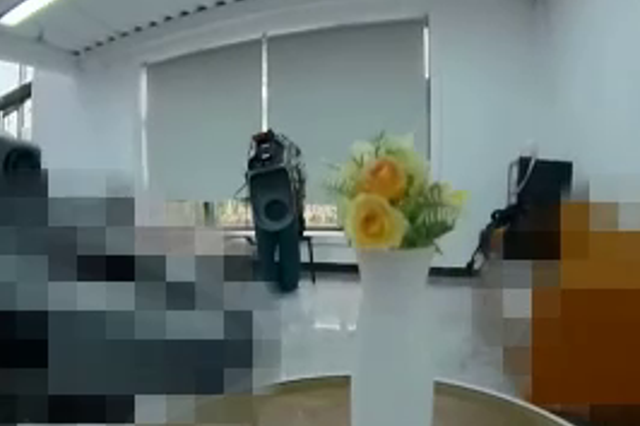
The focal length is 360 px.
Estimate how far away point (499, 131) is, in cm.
320.7
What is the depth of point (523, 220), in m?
1.911
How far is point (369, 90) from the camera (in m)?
3.541
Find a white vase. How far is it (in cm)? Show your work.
Pixel: (390, 383)
Edges: (357, 357), (429, 358)
Size in pixels = √((429 − 357)² + (358 − 357)²) = 72 px
Physical size ≈ 7.4 cm
Distance from the camera = focal length × physical size ÷ size in pixels = 360 × 7.4 ÷ 72 = 37.0 cm
